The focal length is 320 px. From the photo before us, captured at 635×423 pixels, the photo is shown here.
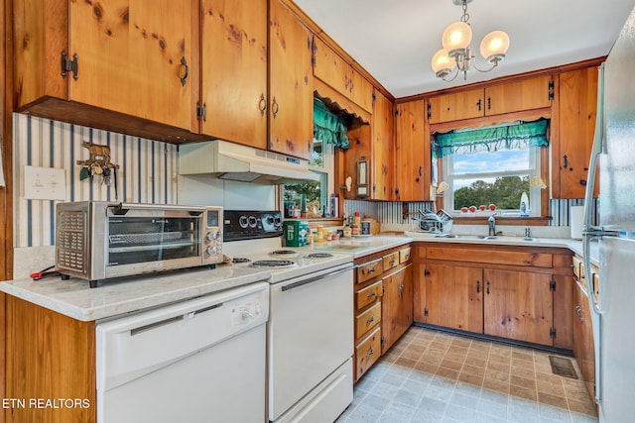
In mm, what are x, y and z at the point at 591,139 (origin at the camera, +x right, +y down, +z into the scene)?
(2372, -626, 2781)

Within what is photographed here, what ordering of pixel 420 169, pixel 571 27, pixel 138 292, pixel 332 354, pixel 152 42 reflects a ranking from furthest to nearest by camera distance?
pixel 420 169
pixel 571 27
pixel 332 354
pixel 152 42
pixel 138 292

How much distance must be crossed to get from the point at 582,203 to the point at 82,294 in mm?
3724

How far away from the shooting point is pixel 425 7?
2.00m

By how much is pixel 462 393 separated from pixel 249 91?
2233mm

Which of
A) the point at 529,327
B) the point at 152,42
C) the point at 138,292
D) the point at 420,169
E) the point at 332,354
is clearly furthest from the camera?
the point at 420,169

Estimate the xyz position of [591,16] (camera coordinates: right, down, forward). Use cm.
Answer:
(179, -128, 210)

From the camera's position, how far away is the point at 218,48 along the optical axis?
1537 mm

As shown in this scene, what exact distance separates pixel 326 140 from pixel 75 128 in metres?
1.95

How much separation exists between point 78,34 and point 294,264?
120 centimetres

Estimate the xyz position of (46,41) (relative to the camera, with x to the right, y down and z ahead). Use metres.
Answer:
(-0.84, -0.53, 1.00)

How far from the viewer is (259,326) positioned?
1295 mm

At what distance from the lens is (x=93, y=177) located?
137 centimetres

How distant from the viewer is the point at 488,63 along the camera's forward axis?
283 cm

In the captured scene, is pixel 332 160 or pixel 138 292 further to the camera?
pixel 332 160

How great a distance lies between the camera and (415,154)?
3.56 m

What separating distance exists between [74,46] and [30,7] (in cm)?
26

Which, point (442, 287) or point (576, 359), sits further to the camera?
point (442, 287)

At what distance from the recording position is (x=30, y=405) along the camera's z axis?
1.05 meters

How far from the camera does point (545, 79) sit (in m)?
2.94

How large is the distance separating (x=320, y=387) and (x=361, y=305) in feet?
1.97

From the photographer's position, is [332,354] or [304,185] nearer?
[332,354]

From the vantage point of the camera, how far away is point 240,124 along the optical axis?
1673mm
